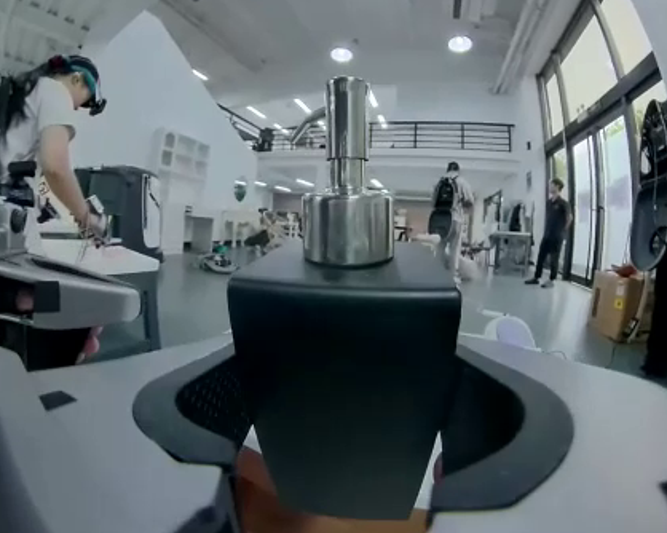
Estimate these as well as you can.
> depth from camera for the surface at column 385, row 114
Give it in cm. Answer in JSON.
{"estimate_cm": 574.2}
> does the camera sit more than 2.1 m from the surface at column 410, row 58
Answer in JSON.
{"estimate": true}
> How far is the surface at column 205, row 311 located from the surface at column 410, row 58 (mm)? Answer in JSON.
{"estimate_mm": 6795}
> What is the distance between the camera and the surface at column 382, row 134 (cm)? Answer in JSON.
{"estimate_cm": 587.3}
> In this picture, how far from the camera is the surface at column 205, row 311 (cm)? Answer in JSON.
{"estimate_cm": 170.7}
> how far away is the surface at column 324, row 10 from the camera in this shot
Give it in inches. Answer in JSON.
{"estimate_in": 134.0}
